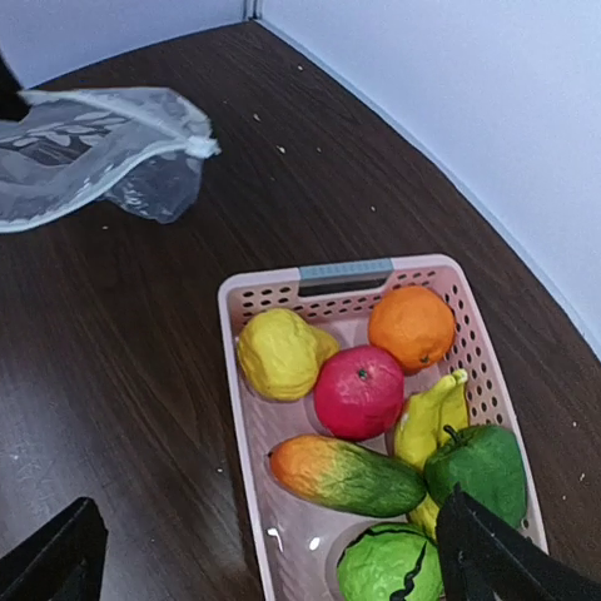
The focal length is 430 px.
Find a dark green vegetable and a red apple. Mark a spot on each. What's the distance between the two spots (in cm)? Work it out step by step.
Dark green vegetable: pixel (481, 466), depth ≈ 25.0 cm
Red apple: pixel (357, 391), depth ≈ 30.0 cm
Difference in the image plane ≈ 9.4 cm
Depth difference = 30.0 − 25.0 = 5.0 cm
Straight-line distance = √(difference in the image plane² + depth difference²) = √(9.4² + 5.0²) = 10.6 cm
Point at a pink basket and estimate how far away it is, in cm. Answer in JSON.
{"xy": [234, 377], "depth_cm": 28.9}
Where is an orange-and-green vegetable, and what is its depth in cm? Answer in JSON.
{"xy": [344, 476], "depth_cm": 27.7}
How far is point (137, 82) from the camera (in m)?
0.58
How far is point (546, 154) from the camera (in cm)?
39.4
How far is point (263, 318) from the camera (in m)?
0.33
